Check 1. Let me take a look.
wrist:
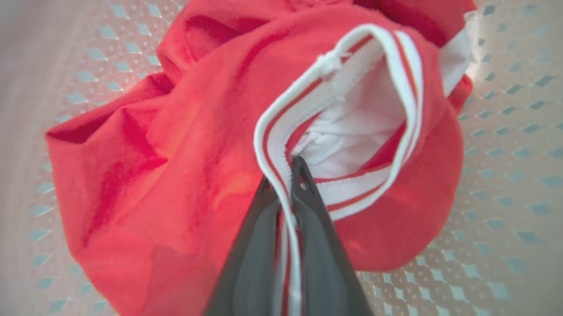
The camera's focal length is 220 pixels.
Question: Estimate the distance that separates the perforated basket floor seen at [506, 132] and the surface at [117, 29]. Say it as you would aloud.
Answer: Twenty-two centimetres.

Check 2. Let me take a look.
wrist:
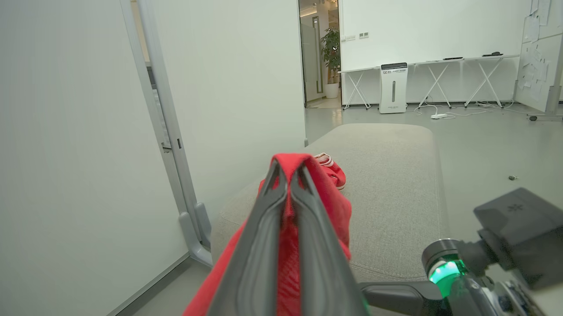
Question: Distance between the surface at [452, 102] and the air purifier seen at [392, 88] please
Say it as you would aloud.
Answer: Ninety-one centimetres.

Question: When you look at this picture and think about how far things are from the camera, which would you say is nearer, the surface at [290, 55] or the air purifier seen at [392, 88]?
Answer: The surface at [290, 55].

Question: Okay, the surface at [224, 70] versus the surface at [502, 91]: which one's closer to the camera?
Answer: The surface at [224, 70].

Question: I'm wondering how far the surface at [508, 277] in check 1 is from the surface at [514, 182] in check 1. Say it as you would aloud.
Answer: Five centimetres.

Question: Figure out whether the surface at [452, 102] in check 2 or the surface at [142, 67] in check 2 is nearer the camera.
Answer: The surface at [142, 67] in check 2.

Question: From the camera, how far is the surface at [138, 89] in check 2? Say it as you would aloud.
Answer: Sixty-two centimetres.

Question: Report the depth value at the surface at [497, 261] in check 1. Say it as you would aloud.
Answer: Ten centimetres.

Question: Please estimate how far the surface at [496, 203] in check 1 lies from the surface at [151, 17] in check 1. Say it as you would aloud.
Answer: Twenty-one centimetres.

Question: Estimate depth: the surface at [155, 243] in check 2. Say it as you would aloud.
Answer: Sixty-nine centimetres.

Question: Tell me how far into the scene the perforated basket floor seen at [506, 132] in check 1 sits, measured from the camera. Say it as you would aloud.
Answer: Twelve centimetres.

